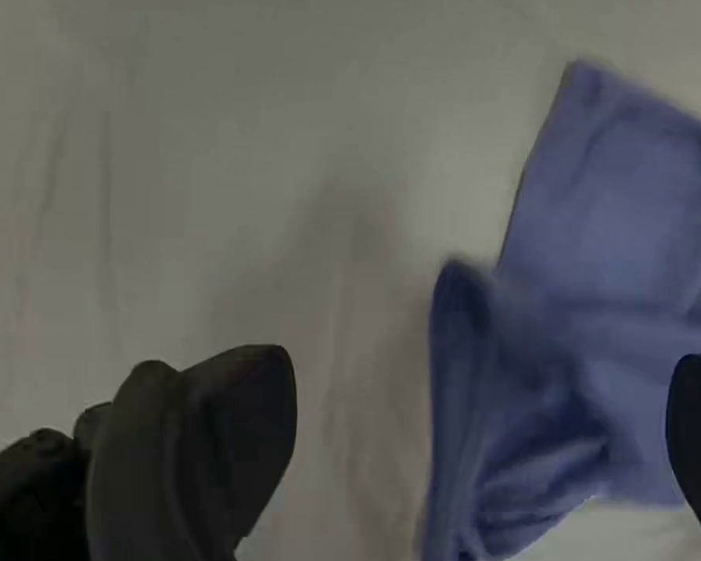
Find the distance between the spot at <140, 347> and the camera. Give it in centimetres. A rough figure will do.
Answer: 20 centimetres
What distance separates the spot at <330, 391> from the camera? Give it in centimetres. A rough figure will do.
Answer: 20 centimetres
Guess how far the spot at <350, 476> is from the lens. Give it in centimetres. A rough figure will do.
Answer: 19 centimetres
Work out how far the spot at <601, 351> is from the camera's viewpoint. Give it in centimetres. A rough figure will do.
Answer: 20 centimetres
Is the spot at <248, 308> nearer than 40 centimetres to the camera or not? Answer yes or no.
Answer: yes
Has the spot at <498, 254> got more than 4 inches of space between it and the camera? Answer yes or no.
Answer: yes
